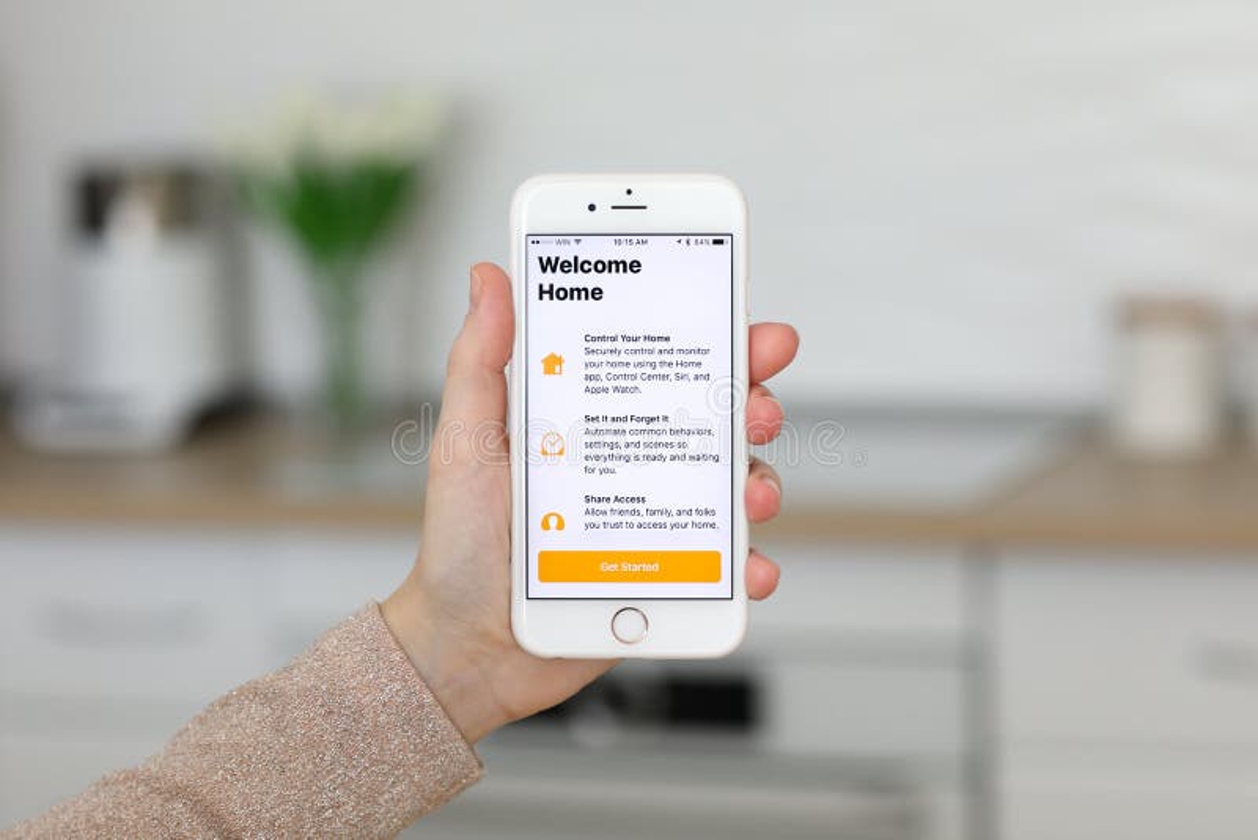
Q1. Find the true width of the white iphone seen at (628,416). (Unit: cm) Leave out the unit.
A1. 6.5

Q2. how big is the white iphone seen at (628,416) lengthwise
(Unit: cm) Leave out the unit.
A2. 13.7

